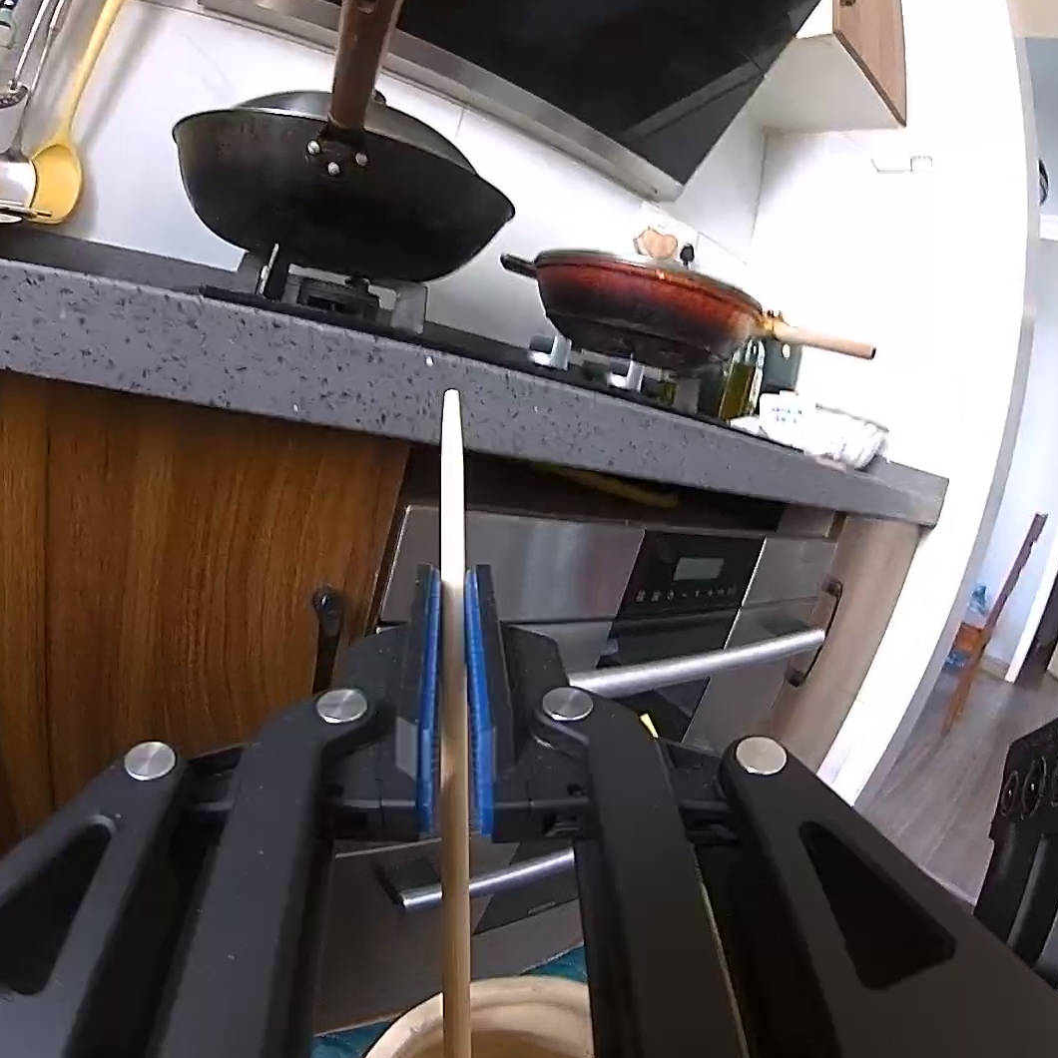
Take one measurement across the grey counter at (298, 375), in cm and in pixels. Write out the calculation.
Physical size ≈ 4.5 cm
Opposite edges: (290, 422), (308, 320)
Size in pixels = sqrt((308 - 290)^2 + (422 - 320)^2) = 104 px
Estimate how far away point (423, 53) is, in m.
0.762
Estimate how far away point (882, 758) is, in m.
0.831
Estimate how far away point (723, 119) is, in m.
0.927
